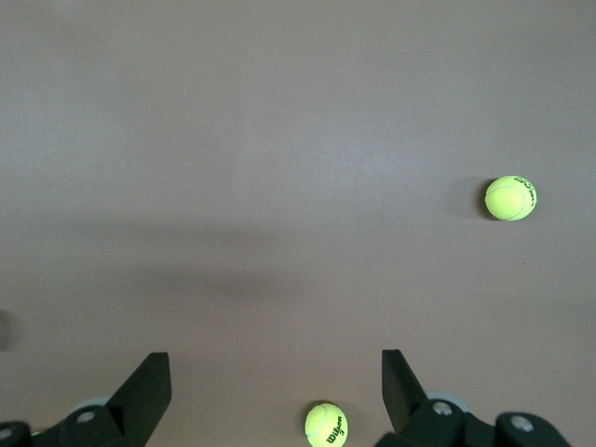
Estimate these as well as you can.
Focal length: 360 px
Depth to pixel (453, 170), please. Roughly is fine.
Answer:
55 centimetres
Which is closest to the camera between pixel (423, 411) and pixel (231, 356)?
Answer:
Pixel (423, 411)
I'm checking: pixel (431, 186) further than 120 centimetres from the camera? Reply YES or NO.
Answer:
NO
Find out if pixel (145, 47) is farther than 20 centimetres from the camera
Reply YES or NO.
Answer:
YES
